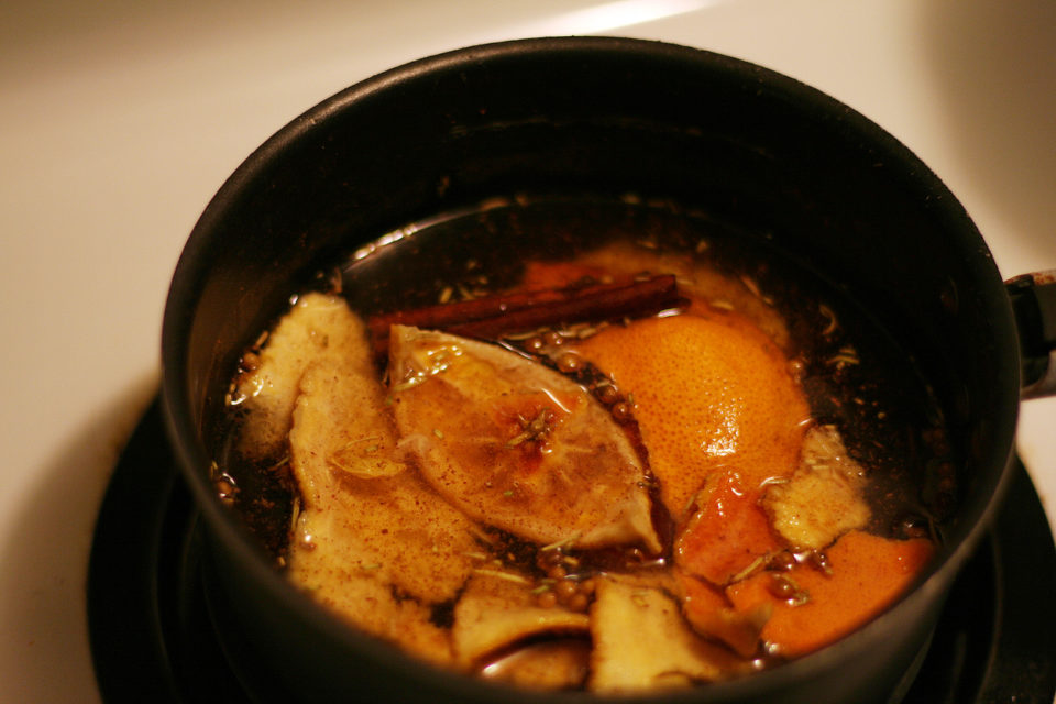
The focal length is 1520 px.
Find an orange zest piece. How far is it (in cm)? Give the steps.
Location: (705, 398)
Endpoints: (602, 330), (795, 464)
Apparent span = √((795 - 602)² + (464 - 330)²) = 235 px
Real span ≈ 4.8 cm
Distance = focal length × real span / apparent span = 1520 × 4.8 / 235 = 31.0 cm
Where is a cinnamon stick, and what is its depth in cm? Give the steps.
Location: (535, 309)
Endpoints: (370, 329), (678, 292)
Apparent span = √((678 - 370)² + (329 - 292)²) = 310 px
Real span ≈ 6.6 cm
Distance = focal length × real span / apparent span = 1520 × 6.6 / 310 = 32.4 cm
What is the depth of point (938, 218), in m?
0.286
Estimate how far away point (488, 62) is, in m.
0.311
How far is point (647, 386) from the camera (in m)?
0.312
